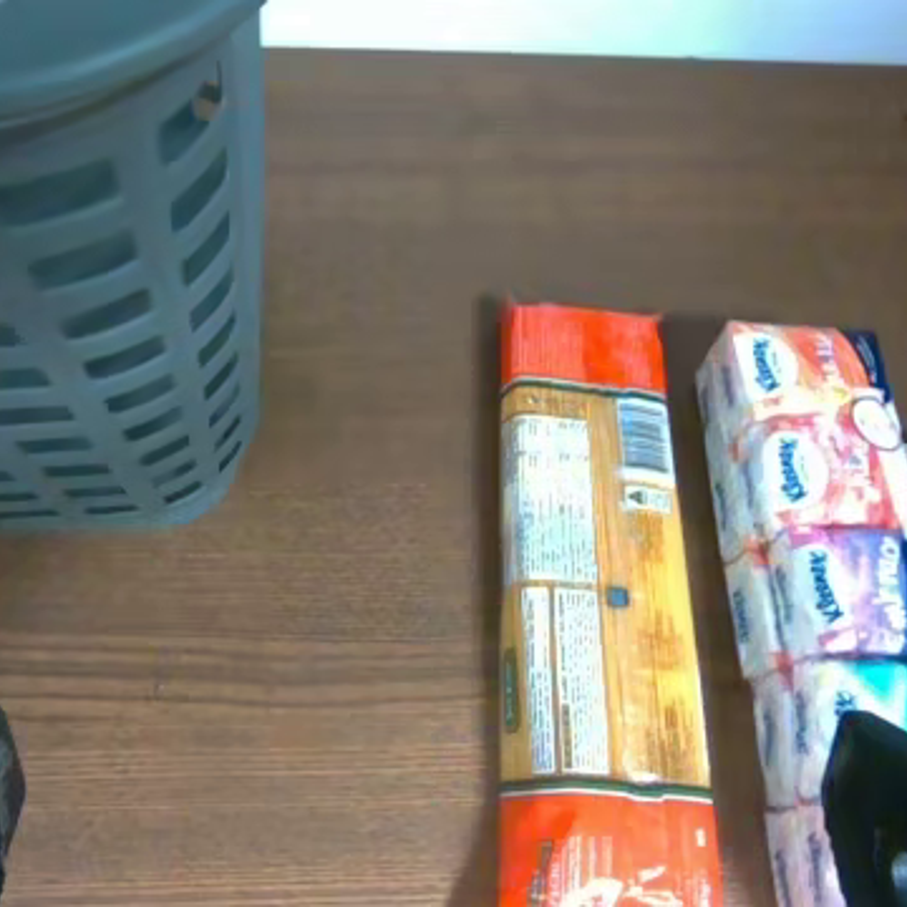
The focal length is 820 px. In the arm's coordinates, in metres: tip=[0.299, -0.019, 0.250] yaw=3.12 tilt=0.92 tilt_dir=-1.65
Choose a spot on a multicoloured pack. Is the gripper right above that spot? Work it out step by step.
Multicoloured pack: at (842, 638)
Where the gripper would land: (374, 846)
Gap right in the image ≈ 0.176 m
Gap up in the image ≈ 0.072 m
Image right, in the arm's axes = (cos(yaw), sin(yaw)) = (cos(3.12), sin(3.12)) = (-1.000, 0.022)
Image up, in the arm's axes = (-sin(yaw), cos(yaw)) = (-0.022, -1.000)
Move = gap right · image right + gap up · image up = 0.176 · (-1.000, 0.022) + 0.072 · (-0.022, -1.000) = (-0.178, -0.068) m
Target = tip + move = (0.299, -0.019) + (-0.178, -0.068) = (0.121, -0.087) m
Length of the move = √((-0.178)² + (-0.068)²) = 0.191 m
Lined up (within 0.02 m)? 0.191 ≥ 0.02, so no
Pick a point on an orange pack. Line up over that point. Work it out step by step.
Orange pack: at (608, 815)
Where the gripper would land: (374, 846)
Gap right in the image ≈ 0.085 m
Gap up in the image ≈ 0.010 m
Image right, in the arm's axes = (cos(yaw), sin(yaw)) = (cos(3.12), sin(3.12)) = (-1.000, 0.022)
Image up, in the arm's axes = (-sin(yaw), cos(yaw)) = (-0.022, -1.000)
Move = gap right · image right + gap up · image up = 0.085 · (-1.000, 0.022) + 0.010 · (-0.022, -1.000) = (-0.085, -0.008) m
Target = tip + move = (0.299, -0.019) + (-0.085, -0.008) = (0.214, -0.027) m
Length of the move = √((-0.085)² + (-0.008)²) = 0.085 m
Lined up already (within 0.02 m)? 0.085 ≥ 0.02, so no
